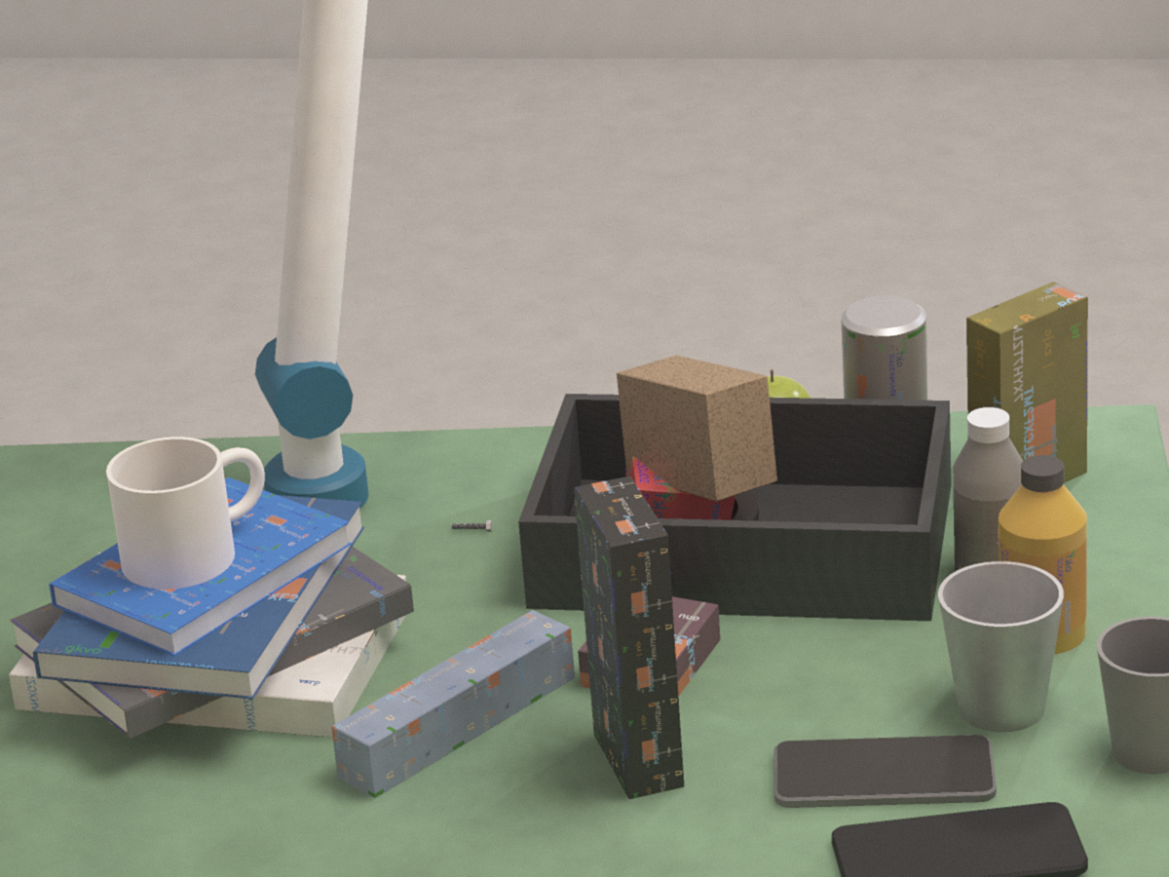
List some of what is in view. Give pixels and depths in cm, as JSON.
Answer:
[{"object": "book", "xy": [205, 607], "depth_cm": 229.1}, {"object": "mug", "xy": [176, 510], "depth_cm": 228.8}]

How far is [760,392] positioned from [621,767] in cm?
34.2

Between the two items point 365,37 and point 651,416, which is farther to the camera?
point 365,37

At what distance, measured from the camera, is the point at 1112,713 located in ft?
7.195

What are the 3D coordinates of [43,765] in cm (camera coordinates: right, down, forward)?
(-37.8, 22.9, 230.3)

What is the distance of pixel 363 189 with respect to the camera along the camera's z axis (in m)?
5.377

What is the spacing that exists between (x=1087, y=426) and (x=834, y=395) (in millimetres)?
2008

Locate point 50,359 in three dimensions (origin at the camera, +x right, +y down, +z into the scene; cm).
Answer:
(-79.6, -11.8, 490.8)

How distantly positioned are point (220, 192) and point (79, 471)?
2.765m

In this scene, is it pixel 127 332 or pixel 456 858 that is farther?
pixel 127 332

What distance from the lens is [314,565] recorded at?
2367 mm

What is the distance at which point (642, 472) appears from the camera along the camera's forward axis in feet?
8.100

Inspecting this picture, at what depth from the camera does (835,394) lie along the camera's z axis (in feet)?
15.220

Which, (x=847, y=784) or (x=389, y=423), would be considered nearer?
(x=847, y=784)

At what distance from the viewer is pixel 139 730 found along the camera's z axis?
7.453ft

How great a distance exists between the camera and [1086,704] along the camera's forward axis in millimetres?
2281

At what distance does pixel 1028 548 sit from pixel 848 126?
10.582 feet

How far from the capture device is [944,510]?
2494 mm
